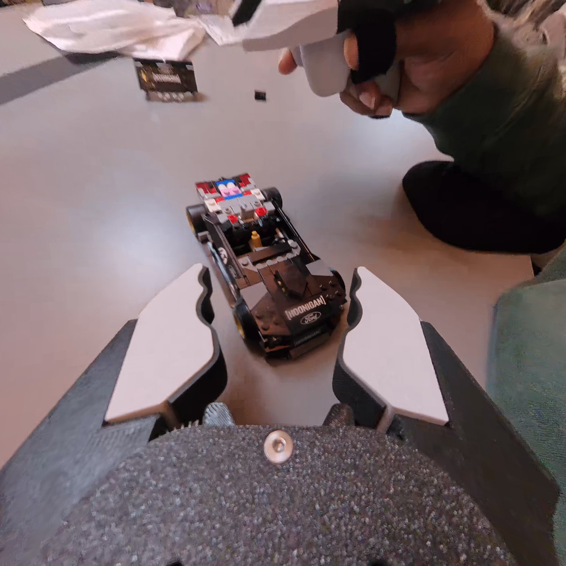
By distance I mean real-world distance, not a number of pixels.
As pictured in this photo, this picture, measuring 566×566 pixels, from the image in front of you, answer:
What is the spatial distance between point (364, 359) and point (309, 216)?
184 mm

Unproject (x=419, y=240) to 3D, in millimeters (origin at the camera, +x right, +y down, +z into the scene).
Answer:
(140, -43, 243)

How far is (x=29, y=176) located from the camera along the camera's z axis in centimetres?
20.3

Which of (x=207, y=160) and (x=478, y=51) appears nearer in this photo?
(x=478, y=51)

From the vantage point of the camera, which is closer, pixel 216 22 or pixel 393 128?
pixel 393 128

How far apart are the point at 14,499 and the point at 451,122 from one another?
320 mm

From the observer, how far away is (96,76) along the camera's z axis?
29.3 centimetres

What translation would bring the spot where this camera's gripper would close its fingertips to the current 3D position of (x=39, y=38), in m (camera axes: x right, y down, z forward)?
(-0.322, -0.315, 0.172)

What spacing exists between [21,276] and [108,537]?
0.20 m

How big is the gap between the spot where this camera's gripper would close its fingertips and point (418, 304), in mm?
134

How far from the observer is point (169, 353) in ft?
0.24

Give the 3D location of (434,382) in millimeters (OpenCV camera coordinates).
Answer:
(42, 28, 67)

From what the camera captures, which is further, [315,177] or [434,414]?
[315,177]

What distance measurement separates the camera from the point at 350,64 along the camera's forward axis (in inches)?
5.87

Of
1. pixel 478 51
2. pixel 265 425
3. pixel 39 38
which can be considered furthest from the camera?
pixel 39 38

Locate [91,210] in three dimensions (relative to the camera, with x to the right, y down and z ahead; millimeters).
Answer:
(-158, -60, 196)

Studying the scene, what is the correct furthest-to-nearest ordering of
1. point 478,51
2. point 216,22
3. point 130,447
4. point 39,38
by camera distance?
point 216,22
point 39,38
point 478,51
point 130,447

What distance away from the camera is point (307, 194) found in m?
0.25

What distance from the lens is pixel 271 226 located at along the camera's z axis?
188mm

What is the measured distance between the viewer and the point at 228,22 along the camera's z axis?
43.3cm

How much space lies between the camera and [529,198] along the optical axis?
24.9cm

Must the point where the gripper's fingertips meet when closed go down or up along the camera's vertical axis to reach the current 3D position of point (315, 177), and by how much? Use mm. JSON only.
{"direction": "up", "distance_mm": 108}

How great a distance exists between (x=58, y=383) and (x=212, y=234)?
0.13m

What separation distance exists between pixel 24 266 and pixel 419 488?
24.2 cm

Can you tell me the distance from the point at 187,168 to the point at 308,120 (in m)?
0.19

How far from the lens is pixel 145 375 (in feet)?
0.22

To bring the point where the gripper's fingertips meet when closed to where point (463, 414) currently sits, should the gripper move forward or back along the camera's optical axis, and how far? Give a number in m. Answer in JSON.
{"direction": "back", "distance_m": 0.084}
